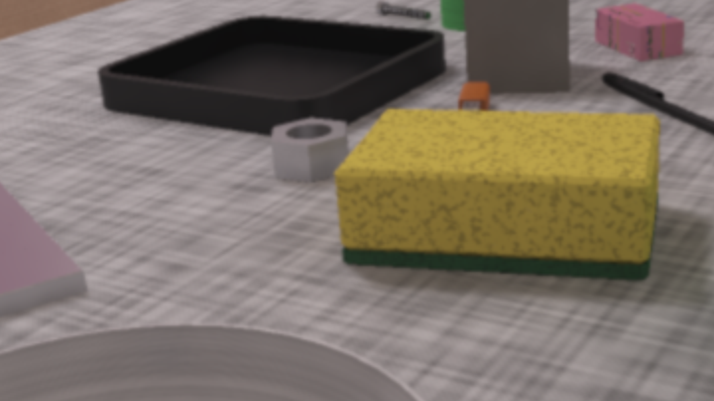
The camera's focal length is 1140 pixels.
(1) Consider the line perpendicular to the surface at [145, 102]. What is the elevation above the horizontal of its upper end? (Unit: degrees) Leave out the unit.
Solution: 0
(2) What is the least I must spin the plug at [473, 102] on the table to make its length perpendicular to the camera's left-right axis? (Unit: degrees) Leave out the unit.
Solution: 12
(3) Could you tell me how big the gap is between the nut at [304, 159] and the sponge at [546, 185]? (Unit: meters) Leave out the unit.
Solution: 0.032
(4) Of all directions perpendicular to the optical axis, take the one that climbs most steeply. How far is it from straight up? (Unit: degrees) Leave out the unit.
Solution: 22
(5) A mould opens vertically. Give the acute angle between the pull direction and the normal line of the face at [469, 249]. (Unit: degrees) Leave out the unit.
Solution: 85
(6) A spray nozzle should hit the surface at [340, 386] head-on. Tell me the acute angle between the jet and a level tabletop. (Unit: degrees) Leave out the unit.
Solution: 23
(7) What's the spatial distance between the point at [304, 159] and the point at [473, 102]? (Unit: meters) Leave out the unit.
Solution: 0.104
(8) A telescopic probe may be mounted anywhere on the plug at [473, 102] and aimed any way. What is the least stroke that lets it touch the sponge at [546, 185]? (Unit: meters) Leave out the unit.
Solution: 0.084
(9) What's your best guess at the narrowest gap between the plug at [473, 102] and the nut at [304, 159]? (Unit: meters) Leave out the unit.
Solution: 0.063
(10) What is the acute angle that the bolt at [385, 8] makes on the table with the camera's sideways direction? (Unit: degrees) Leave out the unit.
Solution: 47
